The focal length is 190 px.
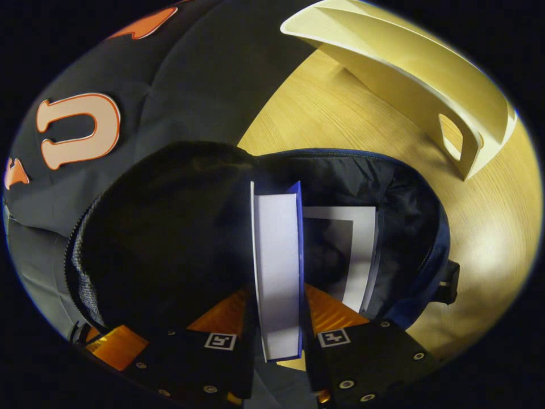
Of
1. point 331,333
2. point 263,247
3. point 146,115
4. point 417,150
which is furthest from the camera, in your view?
point 146,115

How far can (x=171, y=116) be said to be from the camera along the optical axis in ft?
1.182

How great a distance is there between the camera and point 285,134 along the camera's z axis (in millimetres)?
373

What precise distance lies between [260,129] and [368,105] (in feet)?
0.991

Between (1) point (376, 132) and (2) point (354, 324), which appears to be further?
(1) point (376, 132)

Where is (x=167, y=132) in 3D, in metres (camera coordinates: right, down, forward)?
(-0.267, -0.214, 0.380)

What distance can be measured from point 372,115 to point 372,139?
4.6 cm

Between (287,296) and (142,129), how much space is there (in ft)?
1.641

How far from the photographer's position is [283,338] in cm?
11.0

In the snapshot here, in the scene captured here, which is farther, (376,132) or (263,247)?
(376,132)

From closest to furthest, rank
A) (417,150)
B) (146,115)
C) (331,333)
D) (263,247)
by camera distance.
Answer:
(331,333), (263,247), (417,150), (146,115)

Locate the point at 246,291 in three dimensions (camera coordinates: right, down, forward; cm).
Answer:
(-2.0, 7.8, 12.9)

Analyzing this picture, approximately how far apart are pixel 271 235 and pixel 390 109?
0.824ft

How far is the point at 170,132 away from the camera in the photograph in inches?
15.09

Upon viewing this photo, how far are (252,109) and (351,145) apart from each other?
34.2cm

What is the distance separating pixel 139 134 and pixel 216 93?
0.745ft

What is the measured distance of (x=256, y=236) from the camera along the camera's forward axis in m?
0.124

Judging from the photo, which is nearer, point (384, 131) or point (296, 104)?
point (384, 131)

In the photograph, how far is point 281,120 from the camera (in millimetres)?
382

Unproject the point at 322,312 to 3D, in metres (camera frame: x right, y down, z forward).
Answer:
(0.031, 0.075, 0.092)

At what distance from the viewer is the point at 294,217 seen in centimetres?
12.6

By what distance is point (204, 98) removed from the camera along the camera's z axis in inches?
14.04

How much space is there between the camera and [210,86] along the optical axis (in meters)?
0.323
